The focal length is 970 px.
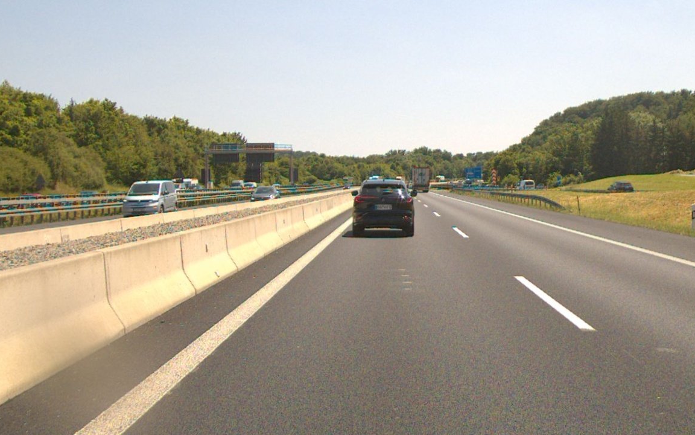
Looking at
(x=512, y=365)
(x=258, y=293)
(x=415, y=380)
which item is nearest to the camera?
(x=415, y=380)

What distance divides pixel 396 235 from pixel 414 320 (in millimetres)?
16656

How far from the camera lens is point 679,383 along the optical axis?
293 inches

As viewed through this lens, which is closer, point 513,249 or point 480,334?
point 480,334

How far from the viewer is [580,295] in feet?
43.7

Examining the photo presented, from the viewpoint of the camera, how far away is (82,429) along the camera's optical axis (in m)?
6.18

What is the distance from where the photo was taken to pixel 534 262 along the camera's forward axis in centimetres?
1871

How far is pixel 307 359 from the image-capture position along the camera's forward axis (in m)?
8.64

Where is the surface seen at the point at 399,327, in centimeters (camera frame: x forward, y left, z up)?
(1045, -56, -111)

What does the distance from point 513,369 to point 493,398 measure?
106 centimetres

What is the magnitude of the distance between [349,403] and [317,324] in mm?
3854

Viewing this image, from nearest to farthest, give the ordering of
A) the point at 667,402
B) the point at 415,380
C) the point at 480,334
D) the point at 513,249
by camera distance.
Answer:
1. the point at 667,402
2. the point at 415,380
3. the point at 480,334
4. the point at 513,249

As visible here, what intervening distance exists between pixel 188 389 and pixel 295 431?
1.61 meters

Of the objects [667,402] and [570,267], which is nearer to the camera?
[667,402]

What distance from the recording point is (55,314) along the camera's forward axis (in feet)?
27.6

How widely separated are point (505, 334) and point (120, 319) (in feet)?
12.7

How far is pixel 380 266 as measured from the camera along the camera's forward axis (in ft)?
59.1

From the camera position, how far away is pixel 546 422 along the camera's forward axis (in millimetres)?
6260

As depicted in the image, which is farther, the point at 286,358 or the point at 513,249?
the point at 513,249

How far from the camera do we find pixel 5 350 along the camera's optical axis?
288 inches

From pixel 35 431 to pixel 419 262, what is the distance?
13.0 metres

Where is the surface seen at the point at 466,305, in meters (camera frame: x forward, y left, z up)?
(12.31, -1.51, -1.06)

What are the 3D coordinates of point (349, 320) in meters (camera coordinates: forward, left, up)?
(11.06, -0.02, -1.10)
